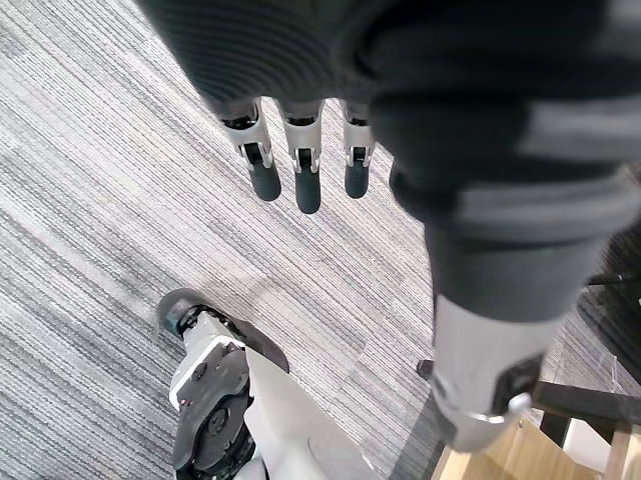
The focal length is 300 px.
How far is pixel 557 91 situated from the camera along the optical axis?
0.04 metres

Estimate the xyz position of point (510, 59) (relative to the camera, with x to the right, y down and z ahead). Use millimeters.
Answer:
(22, -23, 37)

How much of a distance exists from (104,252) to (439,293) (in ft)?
1.47

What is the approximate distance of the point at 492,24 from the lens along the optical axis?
36mm

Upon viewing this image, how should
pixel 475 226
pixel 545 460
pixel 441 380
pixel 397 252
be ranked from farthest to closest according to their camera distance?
pixel 397 252 > pixel 545 460 > pixel 441 380 > pixel 475 226

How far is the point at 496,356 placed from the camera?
60 mm

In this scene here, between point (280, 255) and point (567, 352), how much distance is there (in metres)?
0.57

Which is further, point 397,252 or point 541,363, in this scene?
point 397,252

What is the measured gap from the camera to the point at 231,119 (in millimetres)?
106

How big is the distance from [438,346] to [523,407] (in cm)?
2.5

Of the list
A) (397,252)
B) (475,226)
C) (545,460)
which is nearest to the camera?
(475,226)

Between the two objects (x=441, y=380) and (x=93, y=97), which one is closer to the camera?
(x=441, y=380)

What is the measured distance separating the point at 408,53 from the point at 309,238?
43.1 cm

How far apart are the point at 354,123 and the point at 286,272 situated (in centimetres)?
34.9

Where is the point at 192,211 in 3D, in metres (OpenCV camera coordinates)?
(-0.194, -0.052, 0.424)

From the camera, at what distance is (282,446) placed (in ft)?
0.28

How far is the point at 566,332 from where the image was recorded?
23.06 inches

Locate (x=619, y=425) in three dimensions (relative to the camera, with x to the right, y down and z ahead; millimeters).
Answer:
(218, 134, 222)

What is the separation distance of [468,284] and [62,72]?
0.57m

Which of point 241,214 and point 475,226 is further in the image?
point 241,214

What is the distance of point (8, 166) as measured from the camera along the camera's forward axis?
14.43 inches

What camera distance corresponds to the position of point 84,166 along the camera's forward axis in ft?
1.29

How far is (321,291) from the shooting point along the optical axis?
1.505ft
